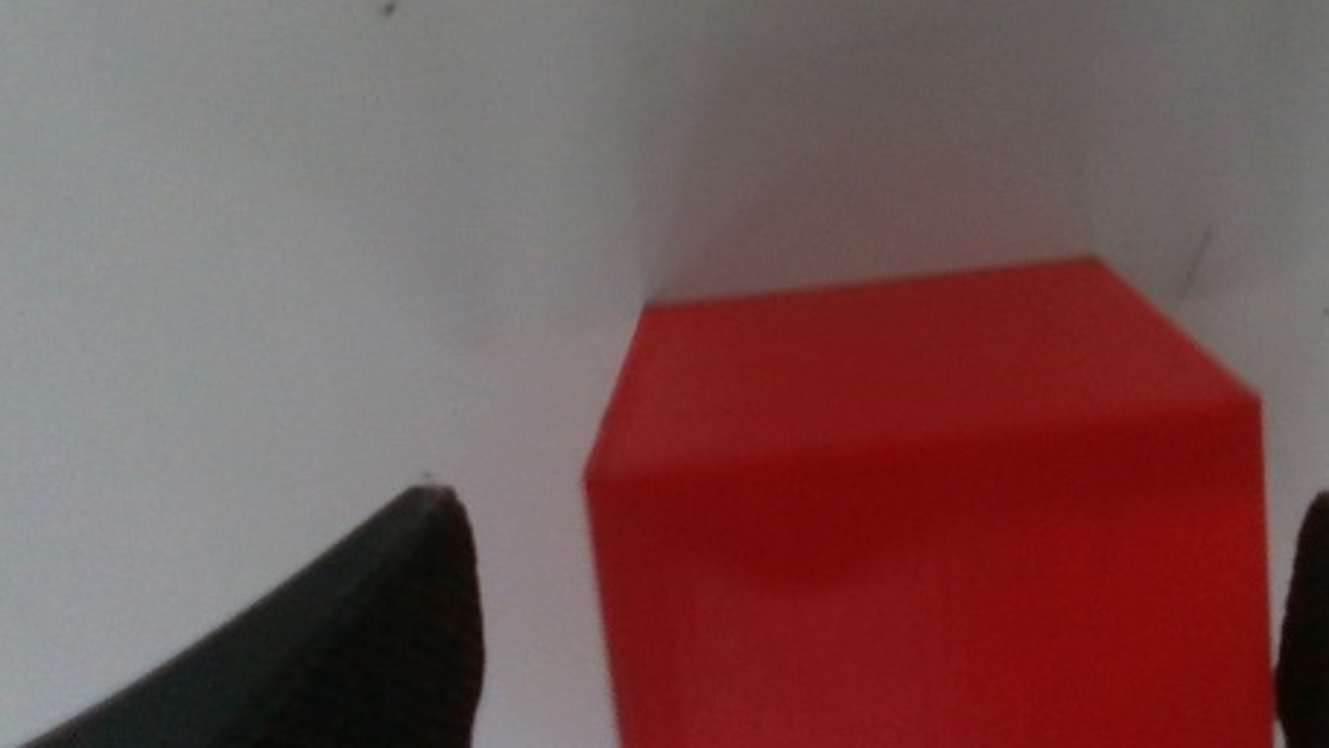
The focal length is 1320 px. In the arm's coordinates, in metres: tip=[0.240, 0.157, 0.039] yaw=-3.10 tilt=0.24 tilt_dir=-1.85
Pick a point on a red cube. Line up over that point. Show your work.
Red cube: at (930, 515)
Spot straight below the gripper: (868, 614)
Error right in the picture ≈ 0.003 m
Error up in the picture ≈ 0.014 m
Picture right, in the arm's axes = (cos(yaw), sin(yaw)) = (cos(-3.10), sin(-3.10)) = (-0.999, -0.042)
Picture up, in the arm's axes = (-sin(yaw), cos(yaw)) = (0.042, -0.999)
Move = error right × picture right + error up × picture up = 0.003 × (-0.999, -0.042) + 0.014 × (0.042, -0.999) = (-0.002, -0.014) m
Target = tip + move = (0.240, 0.157) + (-0.002, -0.014) = (0.238, 0.143) m
Length of the move = √((-0.002)² + (-0.014)²) = 0.014 m
Lined up before moving (within 0.02 m)? 0.014 < 0.02, so yes
